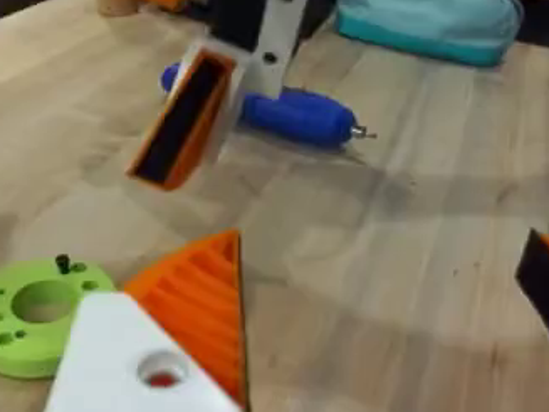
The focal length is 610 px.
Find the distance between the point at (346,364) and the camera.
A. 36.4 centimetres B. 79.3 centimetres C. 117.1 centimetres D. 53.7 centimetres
A
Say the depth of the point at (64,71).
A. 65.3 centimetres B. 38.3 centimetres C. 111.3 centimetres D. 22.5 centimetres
A
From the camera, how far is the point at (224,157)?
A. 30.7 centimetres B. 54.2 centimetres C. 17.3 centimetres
B
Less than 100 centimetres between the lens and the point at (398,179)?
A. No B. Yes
B
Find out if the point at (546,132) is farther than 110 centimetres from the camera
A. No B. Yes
A
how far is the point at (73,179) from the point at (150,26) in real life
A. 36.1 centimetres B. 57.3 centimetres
A
